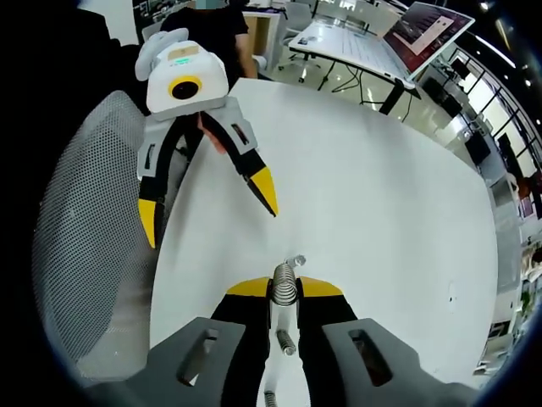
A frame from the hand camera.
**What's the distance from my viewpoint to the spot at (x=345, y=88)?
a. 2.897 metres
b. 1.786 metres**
b

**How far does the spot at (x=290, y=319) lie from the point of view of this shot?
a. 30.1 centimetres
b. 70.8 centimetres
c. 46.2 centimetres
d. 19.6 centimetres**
d

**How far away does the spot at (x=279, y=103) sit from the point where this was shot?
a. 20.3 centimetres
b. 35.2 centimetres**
b

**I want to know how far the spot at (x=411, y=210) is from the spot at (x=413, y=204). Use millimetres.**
19 millimetres

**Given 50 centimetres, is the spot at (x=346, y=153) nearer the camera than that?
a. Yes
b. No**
a

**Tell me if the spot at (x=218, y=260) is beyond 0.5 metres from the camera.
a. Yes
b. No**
b

